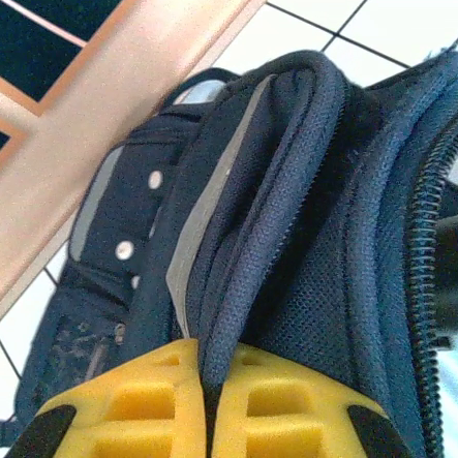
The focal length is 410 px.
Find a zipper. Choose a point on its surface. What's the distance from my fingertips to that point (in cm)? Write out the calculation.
Where the fingertips would meet: pixel (200, 361), depth ≈ 9.4 cm
Zipper: pixel (429, 186), depth ≈ 8.4 cm
Forward = object depth - fingertip depth = 8.4 - 9.4 = -1.0 cm
Right of the fingertips ≈ 4.7 cm
Down from the fingertips ≈ -3.9 cm
Distance = √(forward² + right² + down²) = √((-1.0)² + 4.7² + (-3.9)²) = 6.2 cm
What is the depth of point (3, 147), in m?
0.401
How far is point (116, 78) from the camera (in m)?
0.437
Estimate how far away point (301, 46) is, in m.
0.426
